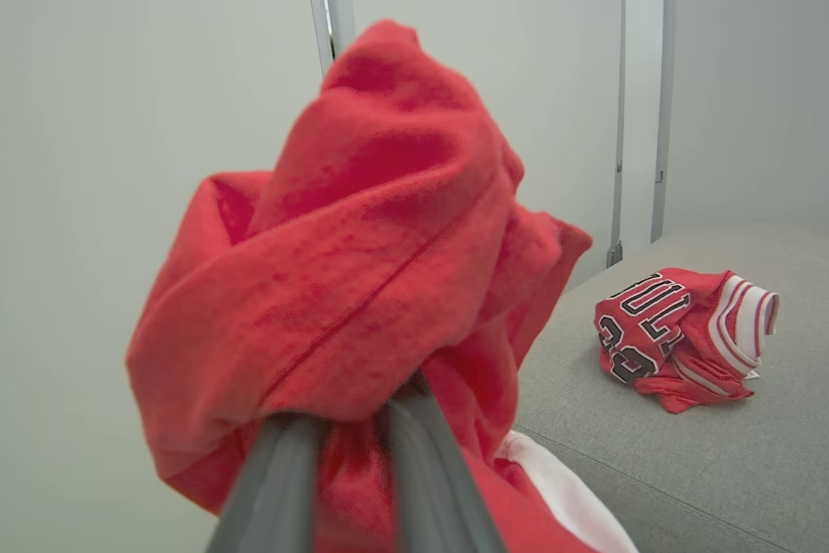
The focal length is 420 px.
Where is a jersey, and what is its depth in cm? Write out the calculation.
Pixel: (687, 324)
Endpoints: (681, 411), (689, 271)
Size in pixels = sqrt((689 - 681)^2 + (411 - 271)^2) = 140 px
Actual size ≈ 15.3 cm
Depth = focal length * actual size / size in pixels = 420 * 15.3 / 140 = 45.9 cm
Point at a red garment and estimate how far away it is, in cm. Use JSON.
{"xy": [366, 267], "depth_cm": 7.1}
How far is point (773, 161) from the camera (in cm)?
100.2
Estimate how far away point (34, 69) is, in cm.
44.6
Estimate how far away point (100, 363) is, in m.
0.545
